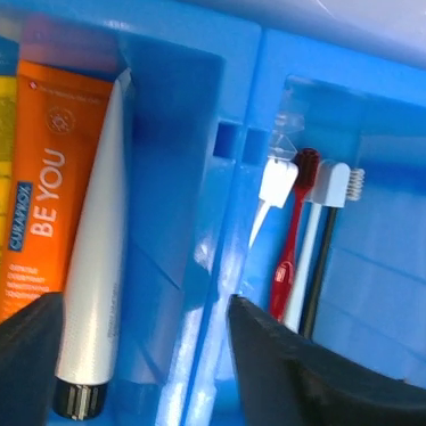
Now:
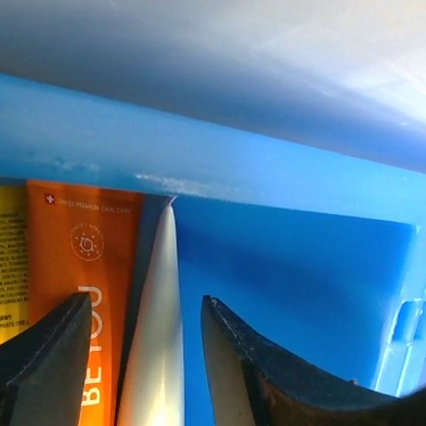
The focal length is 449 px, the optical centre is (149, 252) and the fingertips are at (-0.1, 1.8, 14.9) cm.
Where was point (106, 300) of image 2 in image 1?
[69, 165]
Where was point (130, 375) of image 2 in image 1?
[81, 222]
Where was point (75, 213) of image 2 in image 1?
[53, 99]
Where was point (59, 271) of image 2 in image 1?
[34, 138]
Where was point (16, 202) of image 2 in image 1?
[11, 89]
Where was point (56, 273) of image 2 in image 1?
[31, 140]
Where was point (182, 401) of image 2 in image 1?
[124, 246]
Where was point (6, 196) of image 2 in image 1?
[4, 85]
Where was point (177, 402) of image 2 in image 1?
[113, 245]
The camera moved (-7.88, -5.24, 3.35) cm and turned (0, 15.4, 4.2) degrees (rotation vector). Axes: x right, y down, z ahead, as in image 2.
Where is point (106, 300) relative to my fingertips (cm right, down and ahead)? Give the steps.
Same point in image 1: (69, 165)
Lens distortion: small
With the camera's turn undone = (69, 165) rotated by (0, -15.4, -4.2) degrees = (-72, 168)
Disparity in x = -72 − 106 = -178 px
Pixels from centre = -72 − 149 = -221 px
Depth = (focal length × move right − pixels from centre × move ahead) / disparity = (449 × (-7.88) − (-221) × 3.35) / (-178) = (-3538.12 − (-740.35)) / (-178) = -2797.77 / (-178) = 15.7 cm
Right of the camera = (x − centre x) × depth / focal length = (106 − 149) × 15.7 / 449 = -1.5 cm
Down from the camera = (y − centre y) × depth / focal length = (300 − 252) × 15.7 / 449 = 1.7 cm
Offset = (right, down, depth) − fingertips = (-1.5, 1.7, 15.7) − (-0.1, 1.8, 14.9) = (-1.4, -0.1, 0.8) cm
If I closed now, would that point be between the fingertips? maybe
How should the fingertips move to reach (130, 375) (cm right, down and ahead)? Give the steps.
Same point in image 1: (81, 222)
Lens distortion: small
With the camera's turn undone = (81, 222) rotated by (0, -15.4, -4.2) degrees = (-53, 230)
Disparity in x = -53 − 130 = -183 px
Pixels from centre = -53 − 149 = -202 px
Depth = (focal length × move right − pixels from centre × move ahead) / disparity = (449 × (-7.88) − (-202) × 3.35) / (-183) = (-3538.12 − (-676.7)) / (-183) = -2861.42 / (-183) = 15.6 cm
Right of the camera = (x − centre x) × depth / focal length = (130 − 149) × 15.6 / 449 = -0.7 cm
Down from the camera = (y − centre y) × depth / focal length = (375 − 252) × 15.6 / 449 = 4.3 cm
Offset = (right, down, depth) − fingertips = (-0.7, 4.3, 15.6) − (-0.1, 1.8, 14.9) = (-0.6, 2.5, 0.7) cm
If I closed now, would that point be between the fingertips? no
